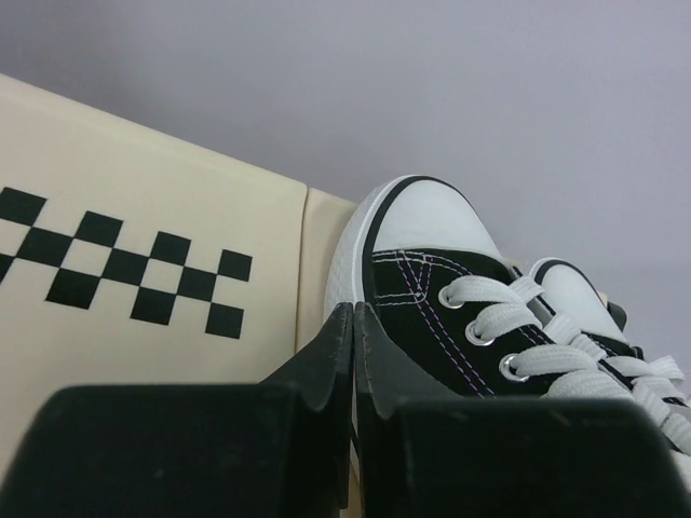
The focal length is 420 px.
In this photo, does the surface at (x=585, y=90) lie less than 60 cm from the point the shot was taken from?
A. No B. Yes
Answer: B
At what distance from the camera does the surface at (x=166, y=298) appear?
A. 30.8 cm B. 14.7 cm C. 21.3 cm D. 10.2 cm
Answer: B
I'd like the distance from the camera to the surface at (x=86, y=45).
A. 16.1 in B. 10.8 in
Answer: B
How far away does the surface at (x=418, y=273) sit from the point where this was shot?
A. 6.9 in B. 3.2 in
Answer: A
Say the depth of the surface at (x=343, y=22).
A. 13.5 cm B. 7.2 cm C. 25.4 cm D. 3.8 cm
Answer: C
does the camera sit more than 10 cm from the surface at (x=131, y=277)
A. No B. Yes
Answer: B
